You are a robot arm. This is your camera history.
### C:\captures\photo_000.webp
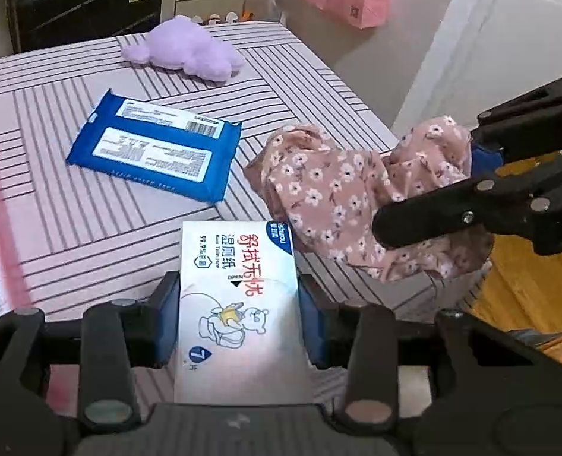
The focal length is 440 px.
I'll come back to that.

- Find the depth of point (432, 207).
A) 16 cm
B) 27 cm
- A
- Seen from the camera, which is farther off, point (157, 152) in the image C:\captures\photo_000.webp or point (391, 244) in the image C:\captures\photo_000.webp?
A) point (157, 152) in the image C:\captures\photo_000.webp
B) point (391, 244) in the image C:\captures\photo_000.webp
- A
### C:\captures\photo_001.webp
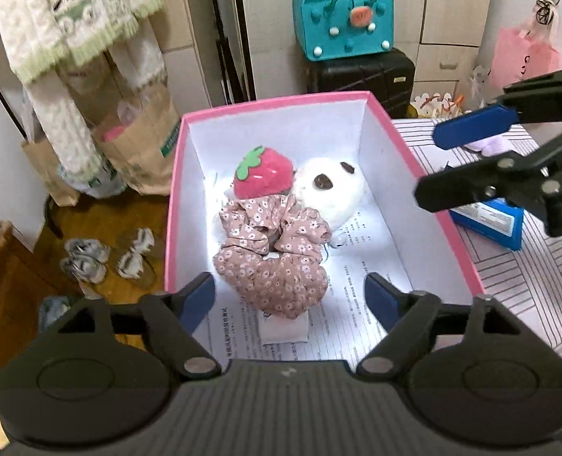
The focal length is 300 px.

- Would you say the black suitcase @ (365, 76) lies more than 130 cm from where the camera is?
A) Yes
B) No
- B
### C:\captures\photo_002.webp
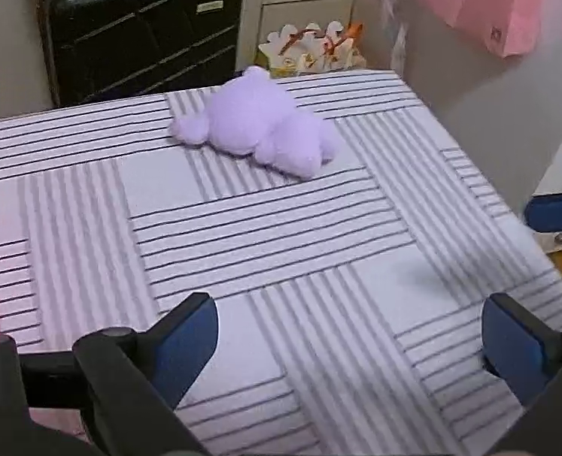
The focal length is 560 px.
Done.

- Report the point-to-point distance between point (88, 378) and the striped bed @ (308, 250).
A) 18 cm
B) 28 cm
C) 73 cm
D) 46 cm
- B
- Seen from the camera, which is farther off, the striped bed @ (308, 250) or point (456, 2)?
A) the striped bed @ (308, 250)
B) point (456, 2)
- B
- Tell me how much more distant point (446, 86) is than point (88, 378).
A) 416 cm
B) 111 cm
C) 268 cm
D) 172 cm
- B
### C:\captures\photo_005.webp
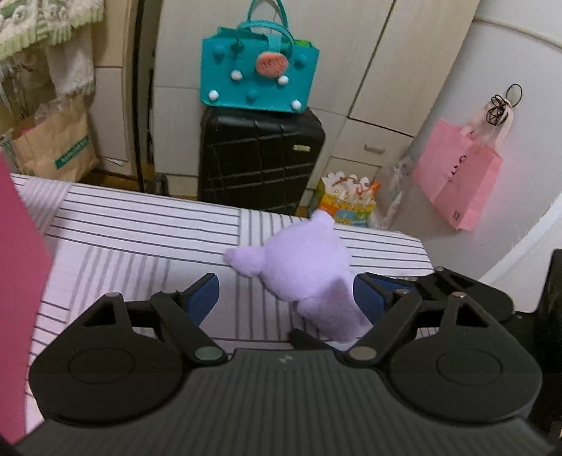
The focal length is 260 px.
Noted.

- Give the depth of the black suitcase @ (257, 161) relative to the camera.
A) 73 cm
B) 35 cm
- A
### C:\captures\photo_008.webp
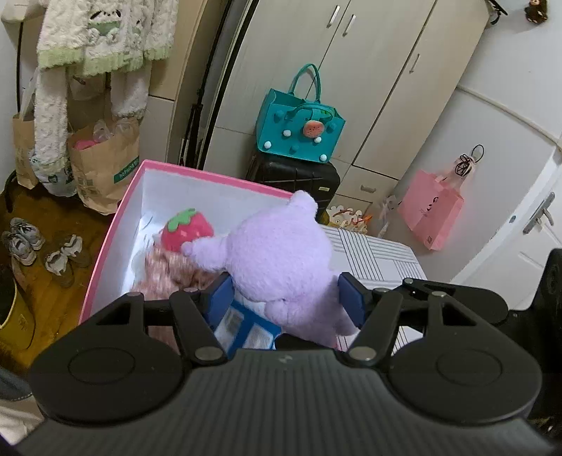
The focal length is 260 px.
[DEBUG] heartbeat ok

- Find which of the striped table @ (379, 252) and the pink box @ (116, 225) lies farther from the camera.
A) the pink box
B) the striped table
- B
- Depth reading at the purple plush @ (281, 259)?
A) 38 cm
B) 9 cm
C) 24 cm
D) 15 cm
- D
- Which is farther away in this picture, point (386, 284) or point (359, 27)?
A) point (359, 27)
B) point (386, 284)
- A
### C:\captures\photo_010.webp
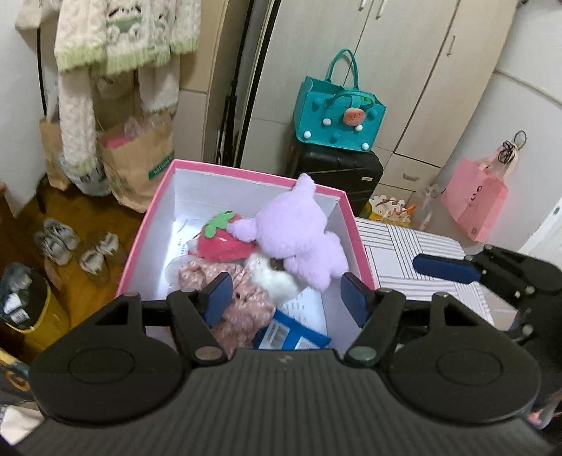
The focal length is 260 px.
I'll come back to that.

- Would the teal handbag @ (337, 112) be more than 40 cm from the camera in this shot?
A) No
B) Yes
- B
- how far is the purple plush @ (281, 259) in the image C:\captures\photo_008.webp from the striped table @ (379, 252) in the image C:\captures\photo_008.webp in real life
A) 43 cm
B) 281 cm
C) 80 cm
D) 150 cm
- A
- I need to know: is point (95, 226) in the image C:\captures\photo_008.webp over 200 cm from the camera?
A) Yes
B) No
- B
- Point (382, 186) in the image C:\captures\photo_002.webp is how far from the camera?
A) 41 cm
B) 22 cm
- A
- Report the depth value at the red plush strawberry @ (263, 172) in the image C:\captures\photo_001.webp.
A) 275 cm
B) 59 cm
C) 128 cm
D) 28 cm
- D
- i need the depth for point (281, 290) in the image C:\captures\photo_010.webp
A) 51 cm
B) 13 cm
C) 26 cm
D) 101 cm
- C
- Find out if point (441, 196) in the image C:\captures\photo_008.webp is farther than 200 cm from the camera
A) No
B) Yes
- A
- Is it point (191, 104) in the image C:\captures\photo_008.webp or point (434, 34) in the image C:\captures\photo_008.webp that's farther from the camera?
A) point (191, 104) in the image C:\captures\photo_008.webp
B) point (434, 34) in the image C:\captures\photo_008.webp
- A
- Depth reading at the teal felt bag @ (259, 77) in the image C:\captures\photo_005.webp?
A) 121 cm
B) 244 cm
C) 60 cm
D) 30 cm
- C
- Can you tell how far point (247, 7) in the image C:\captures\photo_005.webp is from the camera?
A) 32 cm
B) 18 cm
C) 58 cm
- C
